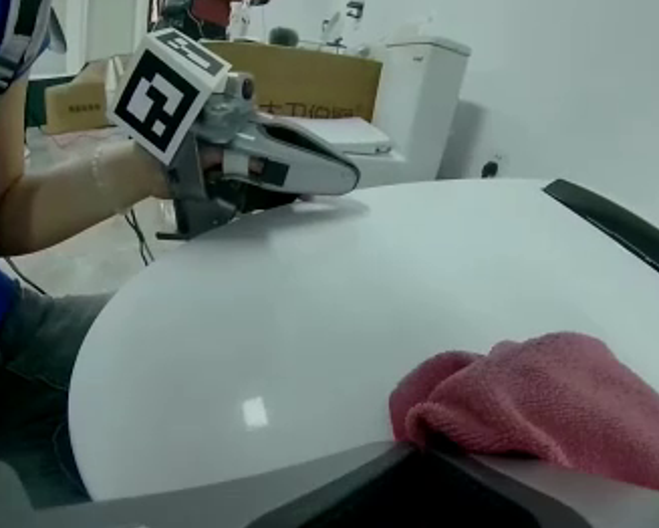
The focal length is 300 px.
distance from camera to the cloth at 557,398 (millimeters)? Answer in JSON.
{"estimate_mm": 78}
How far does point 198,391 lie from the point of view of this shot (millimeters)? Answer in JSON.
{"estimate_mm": 142}
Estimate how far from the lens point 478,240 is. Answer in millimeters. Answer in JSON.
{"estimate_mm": 234}
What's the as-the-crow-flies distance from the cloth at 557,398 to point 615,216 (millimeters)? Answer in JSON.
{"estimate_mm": 300}
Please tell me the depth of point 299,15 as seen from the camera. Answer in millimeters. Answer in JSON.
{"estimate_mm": 3139}
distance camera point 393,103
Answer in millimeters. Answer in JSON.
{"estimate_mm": 871}
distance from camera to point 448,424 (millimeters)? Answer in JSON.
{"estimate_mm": 91}
